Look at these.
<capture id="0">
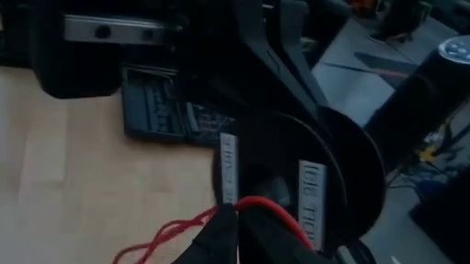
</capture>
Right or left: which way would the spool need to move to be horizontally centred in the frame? left
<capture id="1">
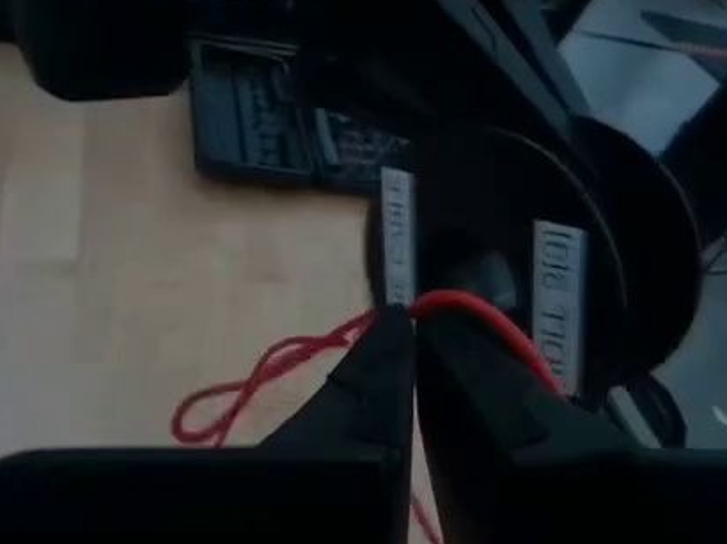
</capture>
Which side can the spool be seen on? right
